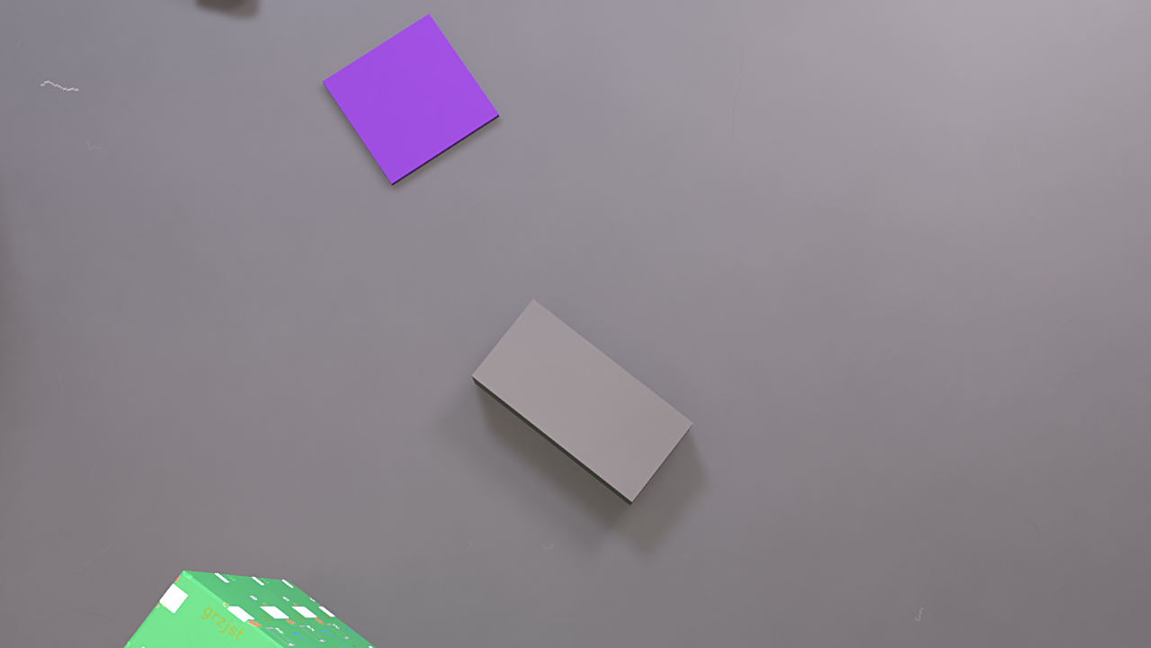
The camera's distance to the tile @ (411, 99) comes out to 60.3 cm.
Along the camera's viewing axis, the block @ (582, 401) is 56.5 cm out.
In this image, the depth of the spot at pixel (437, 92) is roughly 60.3 cm.
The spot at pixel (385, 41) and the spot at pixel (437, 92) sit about 2.8 cm from each other.
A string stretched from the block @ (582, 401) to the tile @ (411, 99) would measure 13.5 cm.
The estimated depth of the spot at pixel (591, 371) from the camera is 56.7 cm.
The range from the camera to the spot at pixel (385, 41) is 60.7 cm.
